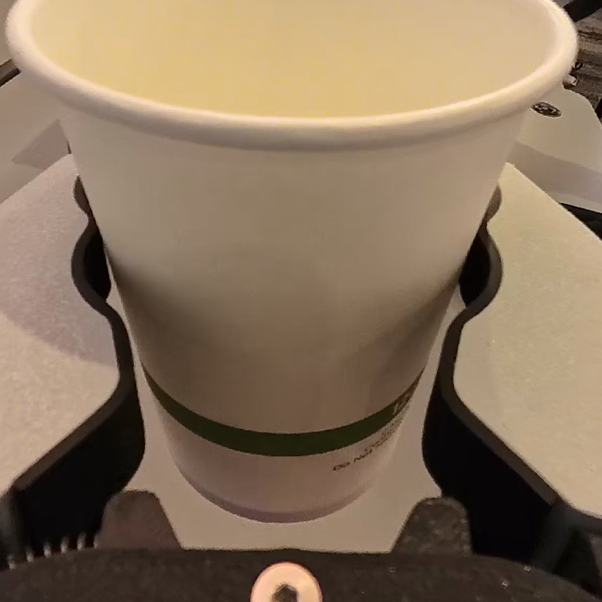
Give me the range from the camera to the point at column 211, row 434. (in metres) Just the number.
0.119

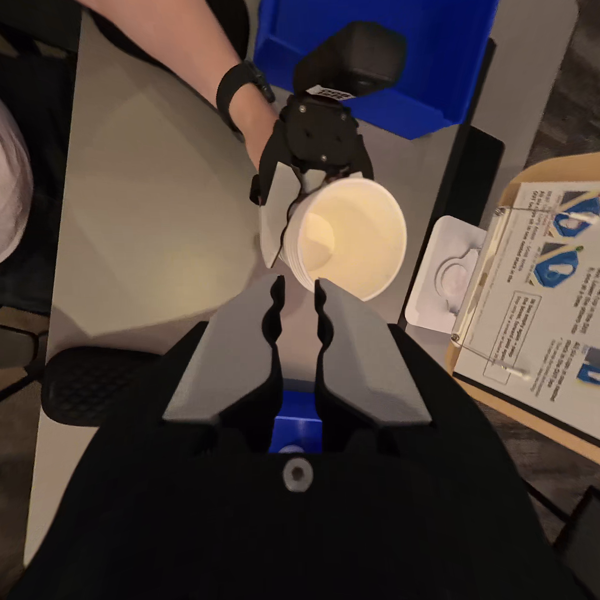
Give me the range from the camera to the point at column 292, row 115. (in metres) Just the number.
0.217

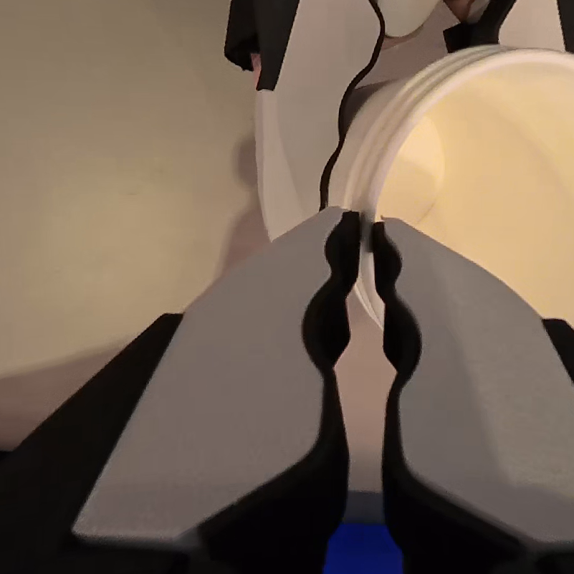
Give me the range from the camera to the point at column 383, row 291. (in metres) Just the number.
0.116

